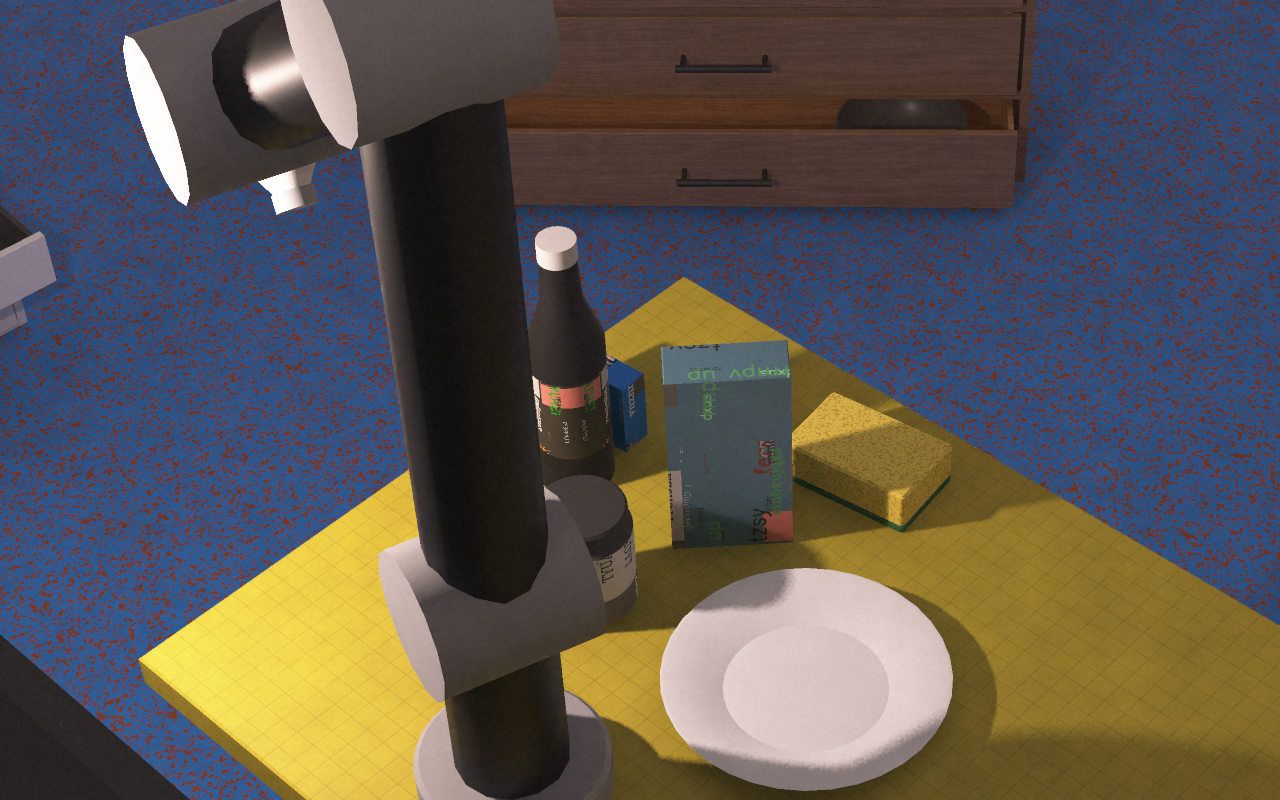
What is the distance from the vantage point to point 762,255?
359.8 centimetres

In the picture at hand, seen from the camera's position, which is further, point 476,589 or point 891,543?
point 891,543

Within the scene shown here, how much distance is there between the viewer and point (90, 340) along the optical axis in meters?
3.532

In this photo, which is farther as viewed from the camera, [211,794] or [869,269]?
[869,269]

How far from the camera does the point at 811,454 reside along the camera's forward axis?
1892 mm

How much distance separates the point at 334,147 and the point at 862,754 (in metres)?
0.569

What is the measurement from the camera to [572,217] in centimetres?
368.4

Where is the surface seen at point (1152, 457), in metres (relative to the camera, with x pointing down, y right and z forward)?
(0.075, 0.669, 3.256)

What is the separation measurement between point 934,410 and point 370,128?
7.074 feet

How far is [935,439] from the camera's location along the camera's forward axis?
189.6cm

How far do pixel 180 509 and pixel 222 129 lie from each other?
1914 millimetres

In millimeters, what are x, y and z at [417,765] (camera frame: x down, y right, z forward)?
(248, -151, 1693)

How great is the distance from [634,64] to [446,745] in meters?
2.017

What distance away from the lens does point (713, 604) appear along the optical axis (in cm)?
181.3

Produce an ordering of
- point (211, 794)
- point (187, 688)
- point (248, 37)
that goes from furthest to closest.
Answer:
point (211, 794) > point (187, 688) > point (248, 37)

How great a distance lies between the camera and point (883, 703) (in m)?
1.752

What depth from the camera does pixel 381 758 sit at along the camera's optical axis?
174.3 cm
